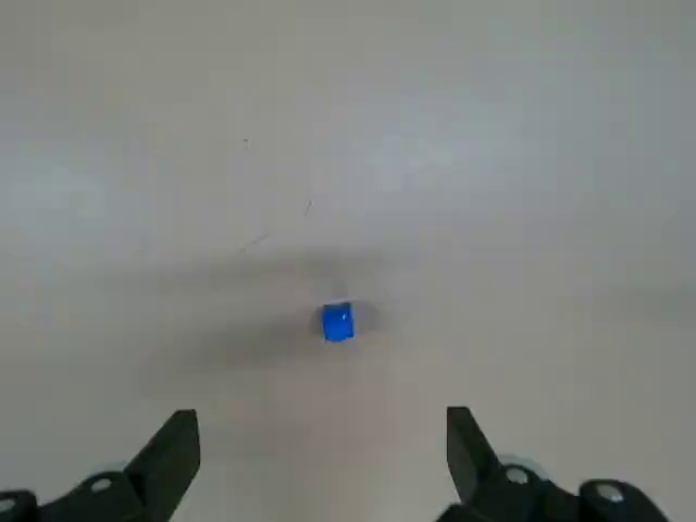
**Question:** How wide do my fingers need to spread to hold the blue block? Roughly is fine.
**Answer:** 3 cm

